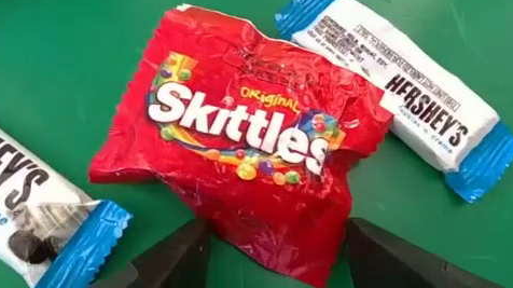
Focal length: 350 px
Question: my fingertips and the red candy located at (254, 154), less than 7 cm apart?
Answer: yes

